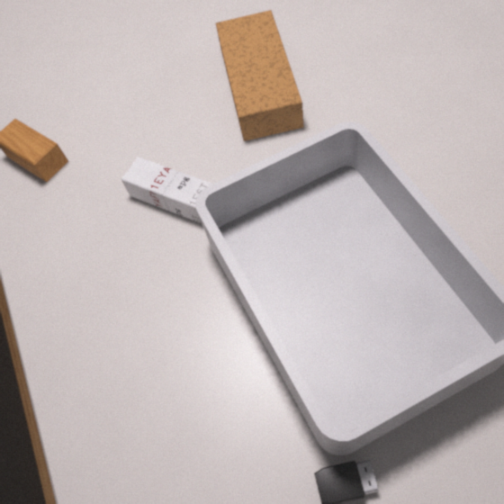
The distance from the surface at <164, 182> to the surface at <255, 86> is 12.2 centimeters.
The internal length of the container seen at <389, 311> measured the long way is 19.4 centimeters.
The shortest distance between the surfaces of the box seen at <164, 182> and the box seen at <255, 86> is 6.7 centimeters.
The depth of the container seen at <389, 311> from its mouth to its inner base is 4.6 centimeters.
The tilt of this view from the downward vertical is 30°.
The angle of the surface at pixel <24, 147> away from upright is 90°.
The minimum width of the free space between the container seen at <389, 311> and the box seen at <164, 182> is 0.7 centimeters.
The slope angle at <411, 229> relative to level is 90°.
